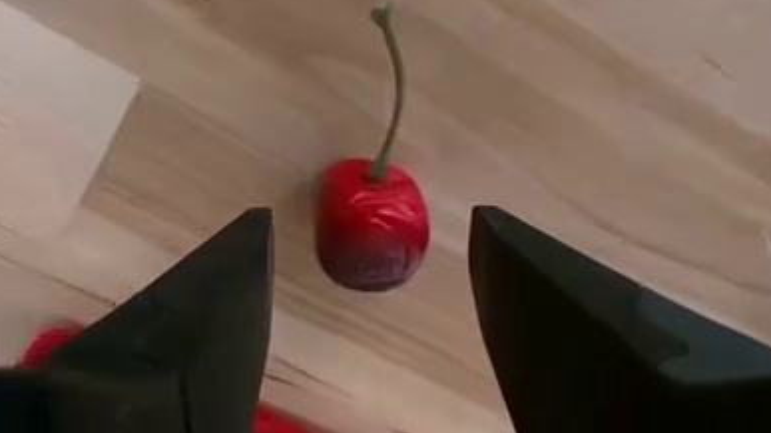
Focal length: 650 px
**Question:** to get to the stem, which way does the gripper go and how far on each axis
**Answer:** left by 0.00 m, up by 0.04 m and forward by 0.01 m

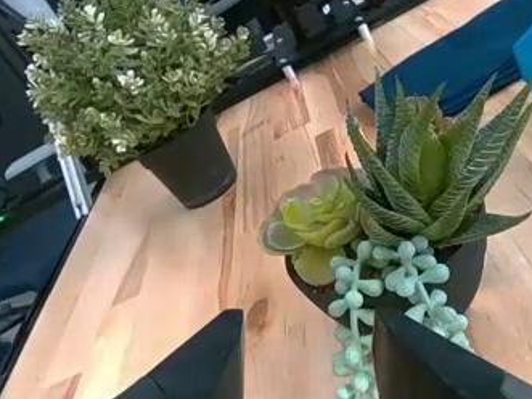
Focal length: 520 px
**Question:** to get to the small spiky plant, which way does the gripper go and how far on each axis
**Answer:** right by 0.05 m, up by 0.00 m and forward by 0.11 m

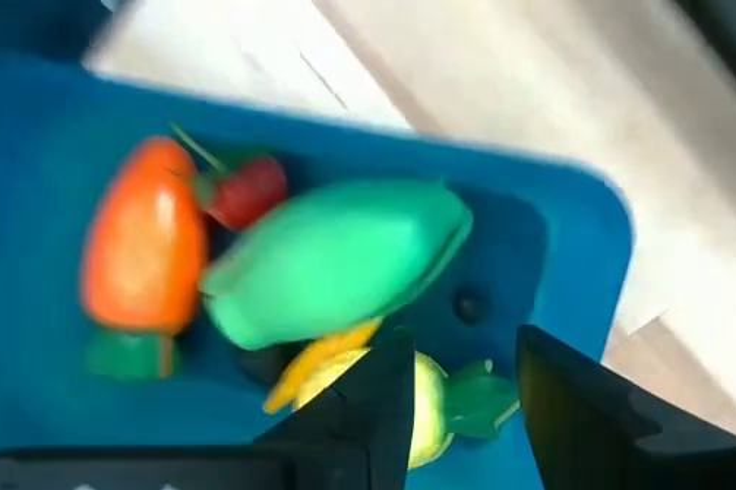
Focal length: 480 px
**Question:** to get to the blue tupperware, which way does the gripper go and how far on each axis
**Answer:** left by 0.13 m, up by 0.05 m and forward by 0.06 m

